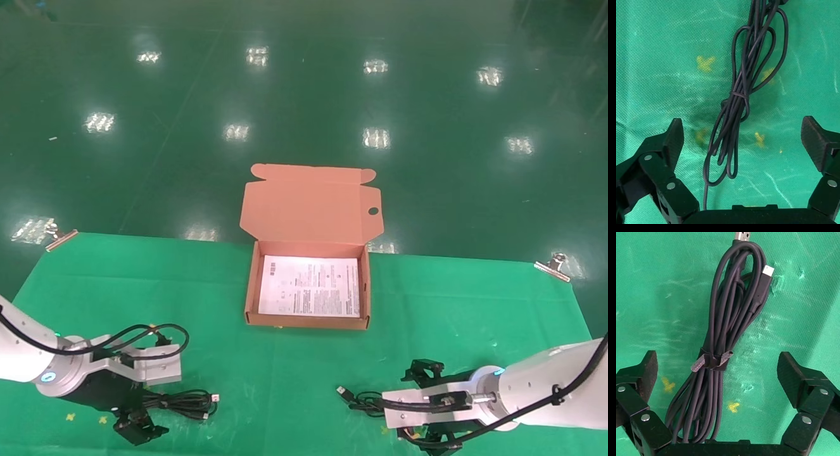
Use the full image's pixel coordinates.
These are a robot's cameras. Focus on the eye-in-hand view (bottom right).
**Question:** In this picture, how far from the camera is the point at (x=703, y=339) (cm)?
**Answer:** Estimated at 18.5cm.

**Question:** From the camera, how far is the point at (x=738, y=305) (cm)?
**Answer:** Close to 15.1cm.

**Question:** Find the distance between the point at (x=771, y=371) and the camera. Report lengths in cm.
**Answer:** Roughly 19.4cm from the viewpoint.

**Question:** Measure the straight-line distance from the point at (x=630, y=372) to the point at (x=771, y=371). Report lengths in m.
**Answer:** My estimate is 0.126m.

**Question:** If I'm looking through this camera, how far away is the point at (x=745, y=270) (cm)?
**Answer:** About 16.5cm from the camera.

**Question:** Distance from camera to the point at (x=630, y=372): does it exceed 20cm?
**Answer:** no

